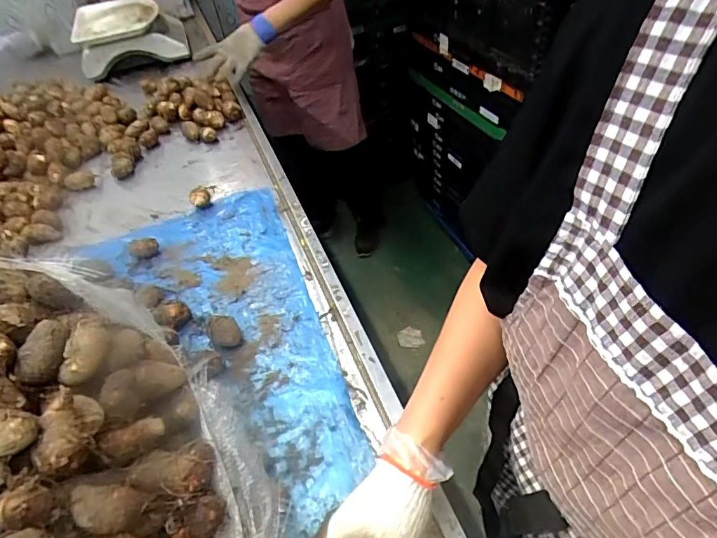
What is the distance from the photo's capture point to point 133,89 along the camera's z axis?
1259 millimetres

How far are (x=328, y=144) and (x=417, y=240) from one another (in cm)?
58.6

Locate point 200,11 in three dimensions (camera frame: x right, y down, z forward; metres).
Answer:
(-0.470, -0.767, 1.390)

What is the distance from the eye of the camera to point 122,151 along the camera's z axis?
0.983 meters

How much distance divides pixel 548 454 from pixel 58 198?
0.983 meters

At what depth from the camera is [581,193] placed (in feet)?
0.826

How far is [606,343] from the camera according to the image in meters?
0.246

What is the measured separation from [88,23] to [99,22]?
1.95 inches

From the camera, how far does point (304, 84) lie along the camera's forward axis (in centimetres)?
121.6

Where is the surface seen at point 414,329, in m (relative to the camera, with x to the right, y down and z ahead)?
(0.188, 0.203, 1.580)

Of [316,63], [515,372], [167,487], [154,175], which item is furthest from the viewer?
[316,63]

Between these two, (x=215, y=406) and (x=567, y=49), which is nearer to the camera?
(x=567, y=49)

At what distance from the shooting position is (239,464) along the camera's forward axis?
47.1cm

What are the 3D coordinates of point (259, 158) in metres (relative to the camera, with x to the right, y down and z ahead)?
(-0.198, -0.223, 0.938)

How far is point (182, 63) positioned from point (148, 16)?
132mm

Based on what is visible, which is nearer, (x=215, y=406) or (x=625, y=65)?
(x=625, y=65)

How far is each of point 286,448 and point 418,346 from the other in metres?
1.029

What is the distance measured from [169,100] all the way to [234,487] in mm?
890

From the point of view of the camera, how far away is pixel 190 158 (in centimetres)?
98.3

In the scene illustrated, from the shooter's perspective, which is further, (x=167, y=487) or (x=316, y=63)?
(x=316, y=63)

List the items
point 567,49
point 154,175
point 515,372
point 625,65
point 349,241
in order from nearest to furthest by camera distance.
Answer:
point 625,65 < point 567,49 < point 515,372 < point 154,175 < point 349,241

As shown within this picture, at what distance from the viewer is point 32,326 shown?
44.3cm

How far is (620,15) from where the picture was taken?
0.228 m
